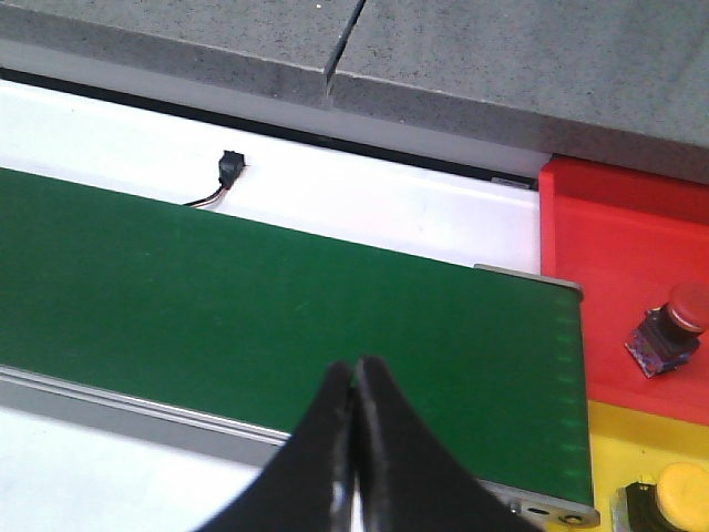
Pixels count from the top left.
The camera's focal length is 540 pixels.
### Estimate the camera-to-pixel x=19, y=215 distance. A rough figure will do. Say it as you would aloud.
three hundred ninety-two millimetres

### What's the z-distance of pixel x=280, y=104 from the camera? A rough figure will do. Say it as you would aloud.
five hundred forty-four millimetres

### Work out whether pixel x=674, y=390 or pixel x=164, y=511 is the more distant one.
pixel x=674, y=390

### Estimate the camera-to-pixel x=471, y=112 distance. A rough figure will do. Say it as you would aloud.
four hundred eighty-nine millimetres

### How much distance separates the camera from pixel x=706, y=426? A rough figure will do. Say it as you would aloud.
three hundred seventy-two millimetres

